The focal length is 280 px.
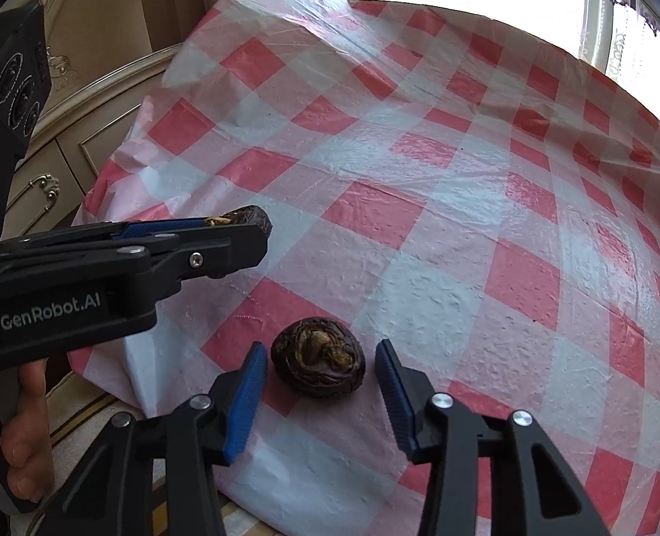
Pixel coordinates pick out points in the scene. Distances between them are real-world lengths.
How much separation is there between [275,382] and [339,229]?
0.102 meters

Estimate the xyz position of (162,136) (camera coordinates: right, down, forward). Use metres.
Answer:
(-0.175, -0.142, 0.234)

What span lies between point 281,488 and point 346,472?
29mm

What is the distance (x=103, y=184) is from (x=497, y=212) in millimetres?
339

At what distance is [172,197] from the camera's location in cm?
20.1

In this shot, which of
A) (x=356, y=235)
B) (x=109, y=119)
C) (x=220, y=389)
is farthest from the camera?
(x=109, y=119)

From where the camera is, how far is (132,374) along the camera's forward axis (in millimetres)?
110

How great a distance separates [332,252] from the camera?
0.168 m

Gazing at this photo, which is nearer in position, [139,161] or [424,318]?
[424,318]

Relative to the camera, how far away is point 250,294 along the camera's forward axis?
0.497 feet

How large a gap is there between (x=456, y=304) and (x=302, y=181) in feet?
0.475

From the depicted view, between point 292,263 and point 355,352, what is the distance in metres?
0.072

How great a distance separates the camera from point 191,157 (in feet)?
0.775

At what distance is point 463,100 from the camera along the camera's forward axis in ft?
1.084

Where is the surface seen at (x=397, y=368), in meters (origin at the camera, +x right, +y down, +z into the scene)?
(0.025, 0.036, 0.096)

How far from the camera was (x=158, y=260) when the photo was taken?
68 mm

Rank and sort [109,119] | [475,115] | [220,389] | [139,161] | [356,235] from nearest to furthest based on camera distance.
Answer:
[220,389]
[356,235]
[139,161]
[475,115]
[109,119]

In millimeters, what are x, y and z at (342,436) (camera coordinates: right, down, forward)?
(6, 72, 105)

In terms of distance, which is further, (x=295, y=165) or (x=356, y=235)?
(x=295, y=165)

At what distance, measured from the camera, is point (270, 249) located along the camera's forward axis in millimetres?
171

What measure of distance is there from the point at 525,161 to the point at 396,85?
0.653ft

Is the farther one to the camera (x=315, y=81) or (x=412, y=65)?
(x=412, y=65)

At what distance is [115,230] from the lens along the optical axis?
10.9cm
